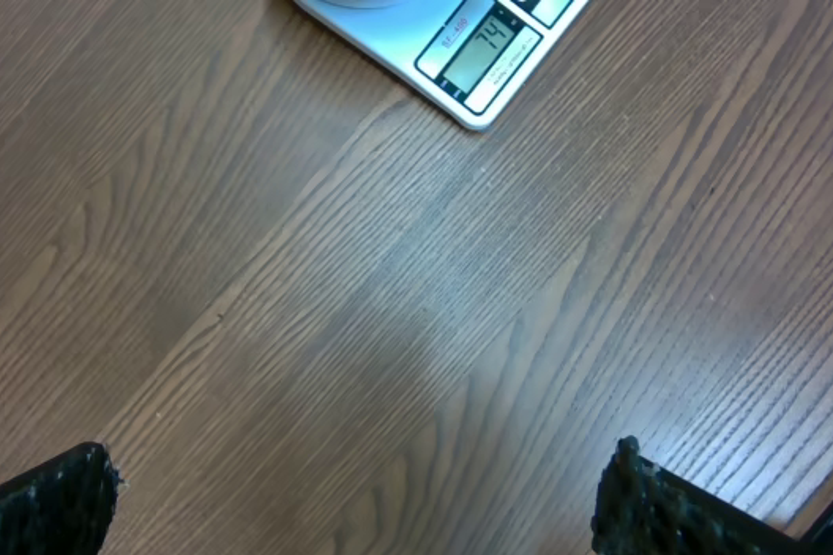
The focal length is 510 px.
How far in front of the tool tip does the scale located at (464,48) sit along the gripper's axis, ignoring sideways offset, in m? Approximately 0.292 metres.
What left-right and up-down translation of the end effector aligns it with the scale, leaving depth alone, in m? 0.066 metres to the right, 0.065 metres up.
